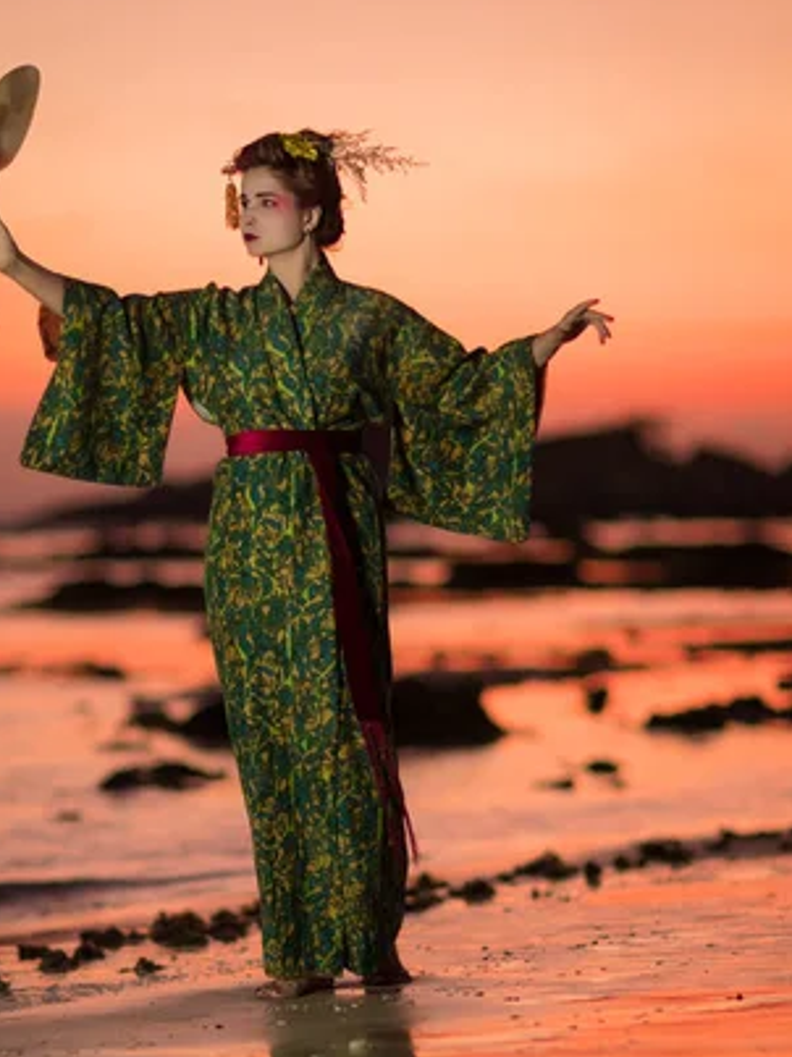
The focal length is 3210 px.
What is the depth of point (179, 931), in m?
8.367
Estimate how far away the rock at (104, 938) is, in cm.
823.0
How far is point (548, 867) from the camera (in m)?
9.621
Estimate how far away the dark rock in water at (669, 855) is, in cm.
958.6
